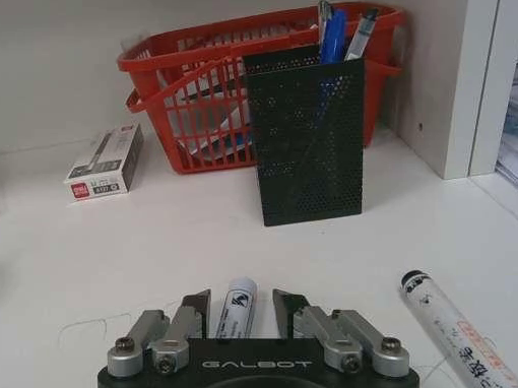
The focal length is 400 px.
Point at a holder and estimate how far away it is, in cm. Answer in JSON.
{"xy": [310, 139], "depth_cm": 26.1}
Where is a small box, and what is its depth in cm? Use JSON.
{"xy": [104, 160], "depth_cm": 40.0}
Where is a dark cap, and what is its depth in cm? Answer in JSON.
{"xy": [411, 274], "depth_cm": 20.8}
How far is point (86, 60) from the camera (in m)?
0.489
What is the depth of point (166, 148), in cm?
37.8
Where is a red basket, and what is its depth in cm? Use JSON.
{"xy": [209, 89], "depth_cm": 33.0}
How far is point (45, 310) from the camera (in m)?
0.254
